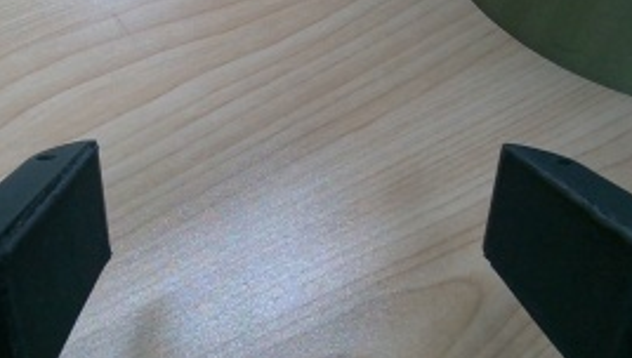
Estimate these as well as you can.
Which is closer: the point at (262, 288), the bucket wall at (619, 1)?
The point at (262, 288).
Please report the distance between the lens and the point at (486, 1). (in inches) A rough figure will do.
7 in.
how far away is the point at (244, 305) from the camera in this shot
(in inches) A rough figure will do.
5 in.
what depth is the point at (557, 227) at
(in inches) A rough figure will do.
4 in.
What depth does the camera see the point at (88, 67) at? (in inches) A rough figure will do.
6 in.
